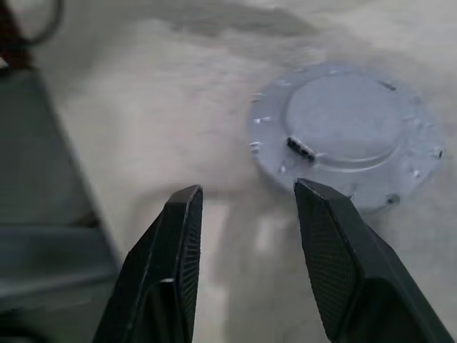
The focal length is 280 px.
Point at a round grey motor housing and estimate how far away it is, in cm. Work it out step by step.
Position in the image: (338, 125)
Endpoints: (252, 109), (438, 161)
Span in the image = √((438 - 252)² + (161 - 109)²) = 193 px
Actual span ≈ 8.9 cm
Distance = focal length × actual span / span in the image = 280 × 8.9 / 193 = 12.9 cm
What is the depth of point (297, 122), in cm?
13.1
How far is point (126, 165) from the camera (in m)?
0.164
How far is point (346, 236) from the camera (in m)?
0.064
